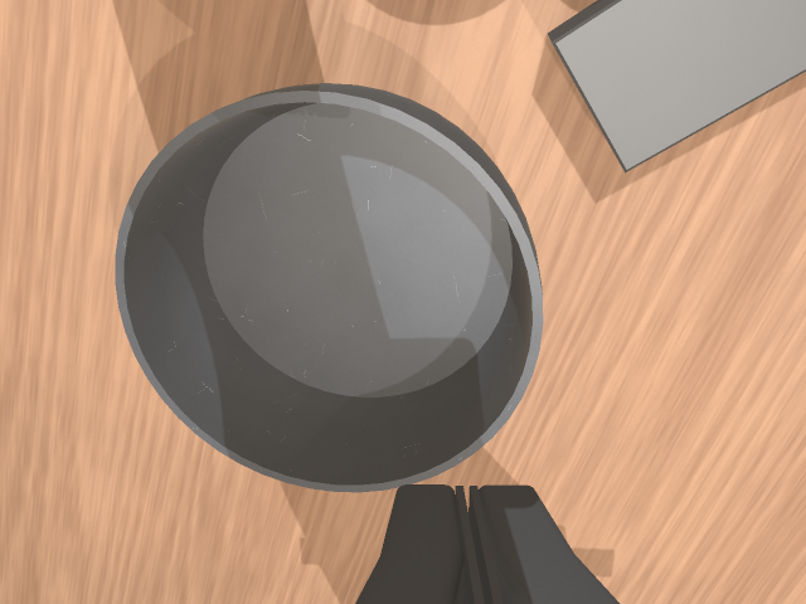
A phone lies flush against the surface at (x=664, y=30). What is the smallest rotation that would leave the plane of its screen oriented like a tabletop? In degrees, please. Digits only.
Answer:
0
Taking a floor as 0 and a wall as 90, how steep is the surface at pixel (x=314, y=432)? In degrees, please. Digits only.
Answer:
82
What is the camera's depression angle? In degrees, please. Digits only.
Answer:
65
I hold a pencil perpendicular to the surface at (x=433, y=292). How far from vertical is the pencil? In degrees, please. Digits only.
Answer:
0
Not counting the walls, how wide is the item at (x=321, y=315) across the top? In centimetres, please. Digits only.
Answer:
12.5
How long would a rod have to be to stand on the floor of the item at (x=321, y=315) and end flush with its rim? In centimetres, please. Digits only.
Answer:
4.6
